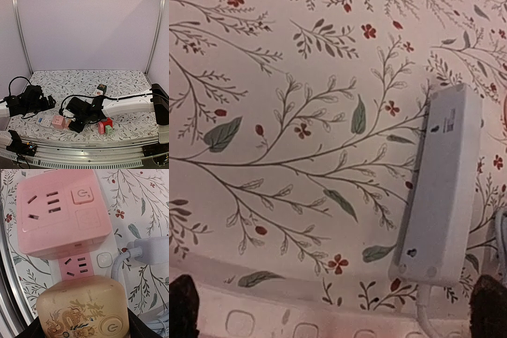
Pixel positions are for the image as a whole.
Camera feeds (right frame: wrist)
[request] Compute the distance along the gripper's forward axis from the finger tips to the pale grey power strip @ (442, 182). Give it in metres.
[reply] 0.136 metres
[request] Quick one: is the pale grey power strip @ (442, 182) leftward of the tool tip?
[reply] nope
